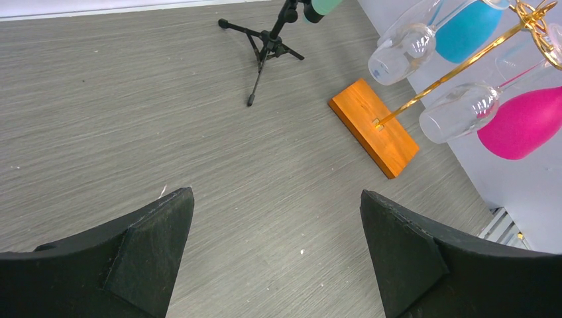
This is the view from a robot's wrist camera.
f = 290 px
The camera is separated from the spot at (203, 154) by 18.4 inches.
The segment joining the spot at (413, 16) and the spot at (229, 114) has a length of 13.7 inches.
The depth of the spot at (559, 105) is 15.3 inches.
The estimated depth of the spot at (303, 158) from the camera is 21.2 inches.
Comparing how far the spot at (429, 230) and the spot at (175, 238) are from the camera, the nearer is the spot at (429, 230).
The depth of the spot at (413, 16) is 18.2 inches.
The range from the camera to the spot at (229, 114) is 20.2 inches.
